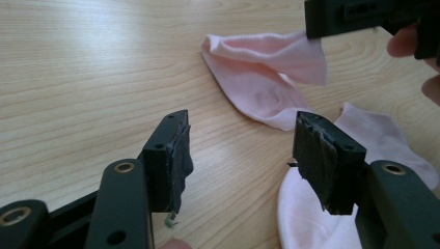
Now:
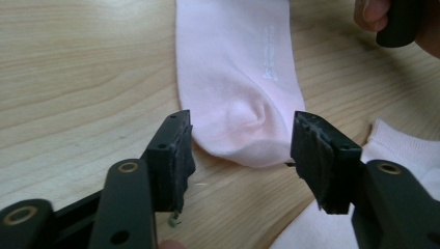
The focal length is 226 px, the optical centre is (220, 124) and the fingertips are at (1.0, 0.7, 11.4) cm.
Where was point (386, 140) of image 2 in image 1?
[353, 115]
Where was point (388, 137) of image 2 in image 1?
[354, 114]
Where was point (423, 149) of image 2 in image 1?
[377, 121]
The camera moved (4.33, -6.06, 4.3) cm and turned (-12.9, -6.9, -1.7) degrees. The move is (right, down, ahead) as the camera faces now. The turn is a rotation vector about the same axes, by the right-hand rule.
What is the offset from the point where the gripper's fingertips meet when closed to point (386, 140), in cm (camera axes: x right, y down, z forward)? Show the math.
In image 1: (353, 115)
Lens distortion: small
With the camera's turn undone = (353, 115) rotated by (12.9, 6.9, 1.7) degrees = (399, 64)
Disparity in y = 64 − 140 = -76 px
Pixels from centre = 64 − 124 = -60 px
Depth = (focal length × move down − pixels from centre × move ahead) / disparity = (226 × (-6.06) − (-60) × 4.3) / (-76) = (-1369.56 − (-258)) / (-76) = -1111.56 / (-76) = 14.6 cm
Right of the camera ≈ 10.9 cm
Down from the camera ≈ 1.0 cm
From the fingertips = (right, down, depth) − fingertips = (10.9, 1.0, 14.6) − (1.0, 0.7, 11.4) = (9.9, 0.3, 3.2) cm
Is that point where the fingertips would close? no
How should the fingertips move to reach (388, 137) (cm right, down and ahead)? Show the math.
In image 1: (354, 114)
Lens distortion: small
With the camera's turn undone = (354, 114) rotated by (12.9, 6.9, 1.7) degrees = (401, 63)
Disparity in y = 63 − 137 = -74 px
Pixels from centre = 63 − 124 = -61 px
Depth = (focal length × move down − pixels from centre × move ahead) / disparity = (226 × (-6.06) − (-61) × 4.3) / (-74) = (-1369.56 − (-262.3)) / (-74) = -1107.26 / (-74) = 15.0 cm
Right of the camera ≈ 11.3 cm
Down from the camera ≈ 0.9 cm
From the fingertips = (right, down, depth) − fingertips = (11.3, 0.9, 15.0) − (1.0, 0.7, 11.4) = (10.3, 0.2, 3.6) cm
Is that point where the fingertips would close? no
